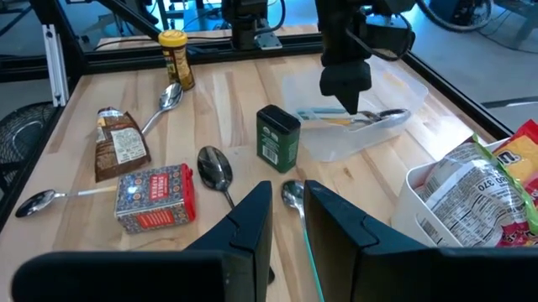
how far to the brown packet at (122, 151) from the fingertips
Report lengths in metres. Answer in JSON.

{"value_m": 0.375}

